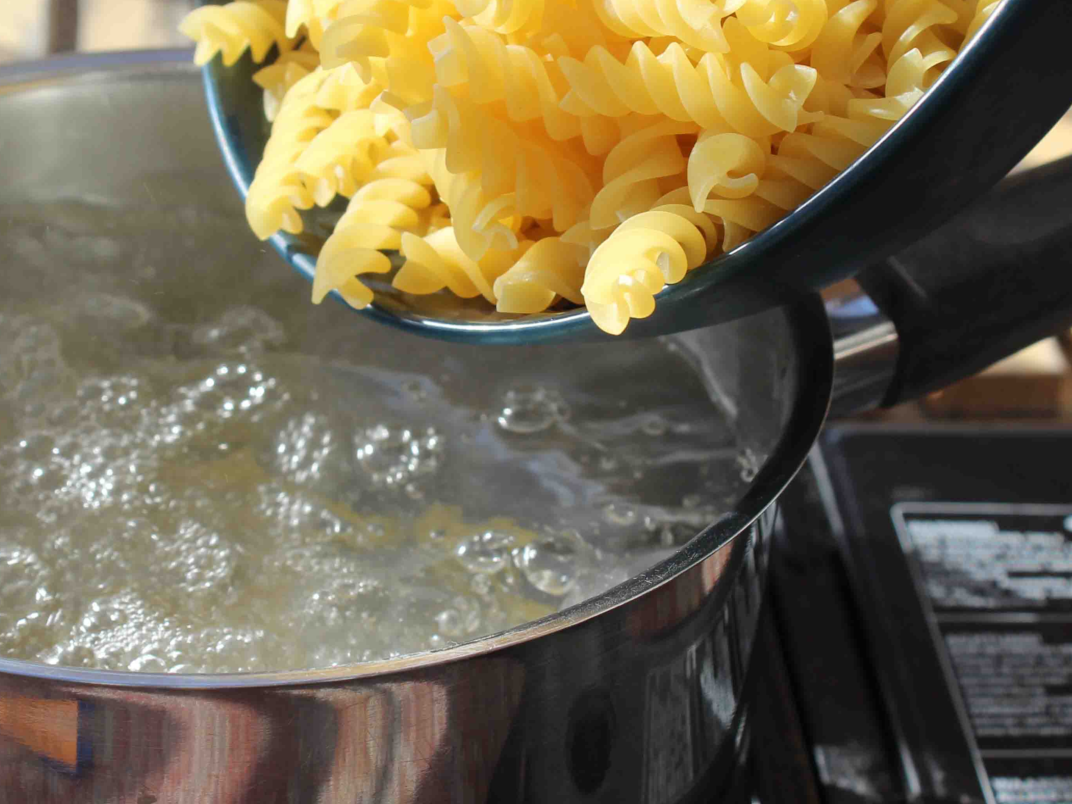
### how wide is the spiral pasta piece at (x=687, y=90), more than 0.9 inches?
Nope.

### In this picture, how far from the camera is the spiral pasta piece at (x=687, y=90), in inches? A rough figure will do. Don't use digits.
Sixteen inches.

